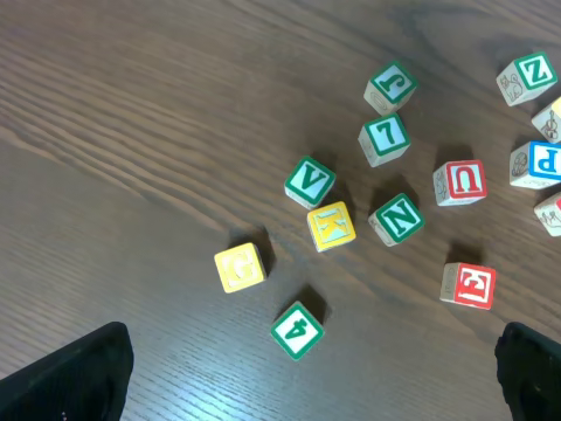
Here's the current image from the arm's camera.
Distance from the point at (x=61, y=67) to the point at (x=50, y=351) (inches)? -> 9.6 inches
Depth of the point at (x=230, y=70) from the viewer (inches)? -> 13.6 inches
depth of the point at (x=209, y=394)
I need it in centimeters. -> 29.8 centimeters
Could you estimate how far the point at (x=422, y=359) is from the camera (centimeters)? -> 29.3 centimeters
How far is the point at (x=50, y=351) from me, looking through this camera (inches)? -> 12.2 inches
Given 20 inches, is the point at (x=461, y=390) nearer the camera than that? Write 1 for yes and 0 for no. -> 1
